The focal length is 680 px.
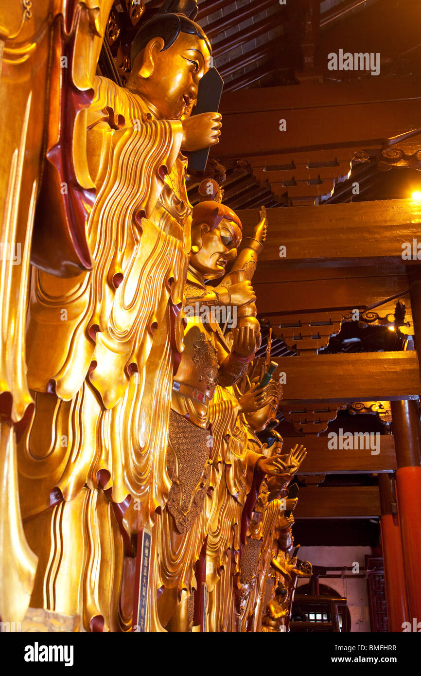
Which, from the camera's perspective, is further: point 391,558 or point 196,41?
point 391,558

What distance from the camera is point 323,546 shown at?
42.1ft

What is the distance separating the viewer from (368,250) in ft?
14.4

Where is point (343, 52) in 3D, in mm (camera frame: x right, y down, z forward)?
(958, -2048, 4887)

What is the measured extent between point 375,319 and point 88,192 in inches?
221

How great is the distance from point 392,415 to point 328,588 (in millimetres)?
6485

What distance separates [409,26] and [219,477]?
3.57 meters

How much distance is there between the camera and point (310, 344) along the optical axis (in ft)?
19.7

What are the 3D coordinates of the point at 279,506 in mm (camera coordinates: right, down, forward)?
(539, 1310, 5293)

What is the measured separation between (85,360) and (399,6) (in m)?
4.33

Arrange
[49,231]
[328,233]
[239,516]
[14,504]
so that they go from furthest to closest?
[328,233] > [239,516] > [49,231] > [14,504]

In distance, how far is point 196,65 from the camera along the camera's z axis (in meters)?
2.17

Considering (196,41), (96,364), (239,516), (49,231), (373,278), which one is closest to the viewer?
(49,231)

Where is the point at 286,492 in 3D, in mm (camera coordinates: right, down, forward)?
(703, 1435, 6328)

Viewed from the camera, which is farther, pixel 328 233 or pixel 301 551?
pixel 301 551

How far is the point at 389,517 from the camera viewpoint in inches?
361

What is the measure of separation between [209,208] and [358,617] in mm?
11252

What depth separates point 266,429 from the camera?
4.76 metres

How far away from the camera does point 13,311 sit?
1173mm

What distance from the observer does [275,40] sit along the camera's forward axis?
4684 mm

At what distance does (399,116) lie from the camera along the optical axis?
446 cm

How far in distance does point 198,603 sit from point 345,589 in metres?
10.7

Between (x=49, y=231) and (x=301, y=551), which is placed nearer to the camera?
(x=49, y=231)
